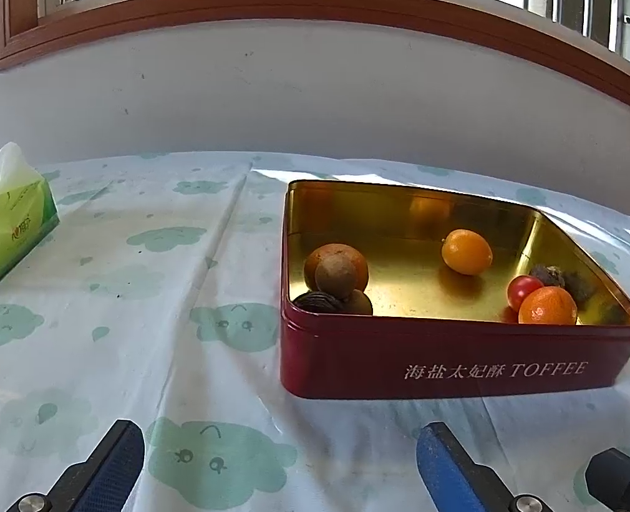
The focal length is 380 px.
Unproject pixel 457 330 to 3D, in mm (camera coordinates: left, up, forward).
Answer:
(-64, -31, 159)

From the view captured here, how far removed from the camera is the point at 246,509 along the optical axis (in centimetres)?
12.3

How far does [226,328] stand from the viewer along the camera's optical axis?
21.7 centimetres

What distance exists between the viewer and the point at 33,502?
0.174ft

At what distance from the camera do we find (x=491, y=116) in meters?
0.62

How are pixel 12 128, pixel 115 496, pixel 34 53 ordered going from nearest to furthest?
pixel 115 496 < pixel 34 53 < pixel 12 128

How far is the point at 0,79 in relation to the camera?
0.55 meters

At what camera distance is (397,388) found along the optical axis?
6.94 inches

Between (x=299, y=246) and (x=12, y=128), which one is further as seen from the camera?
(x=12, y=128)

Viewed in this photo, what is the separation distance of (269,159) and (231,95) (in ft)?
0.66

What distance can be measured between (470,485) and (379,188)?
0.855 ft

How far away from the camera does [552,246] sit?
29.5 cm

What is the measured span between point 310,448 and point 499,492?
0.10 m

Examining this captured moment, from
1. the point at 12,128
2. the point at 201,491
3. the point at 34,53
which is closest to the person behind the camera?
the point at 201,491

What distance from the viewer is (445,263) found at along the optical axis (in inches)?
12.08

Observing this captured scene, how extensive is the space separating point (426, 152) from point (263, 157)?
31.1 centimetres

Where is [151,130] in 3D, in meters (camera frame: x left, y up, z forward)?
(0.295, 0.244, 0.643)

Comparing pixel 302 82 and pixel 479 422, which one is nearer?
pixel 479 422

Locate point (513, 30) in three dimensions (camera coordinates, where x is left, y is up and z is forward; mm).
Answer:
(-355, 413, 528)

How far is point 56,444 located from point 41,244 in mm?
236

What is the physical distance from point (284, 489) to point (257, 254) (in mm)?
191

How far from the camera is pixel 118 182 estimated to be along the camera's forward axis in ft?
1.44

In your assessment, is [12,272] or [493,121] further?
[493,121]
